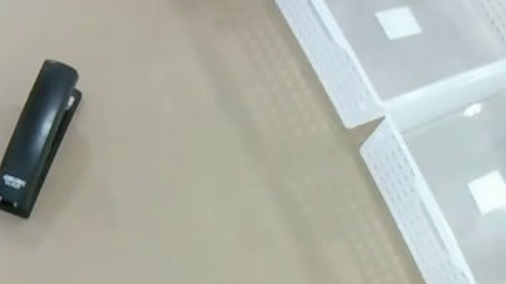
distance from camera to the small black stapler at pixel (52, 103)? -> Looks like 43.7 cm.
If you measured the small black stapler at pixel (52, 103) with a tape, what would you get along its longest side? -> Approximately 11.9 cm.
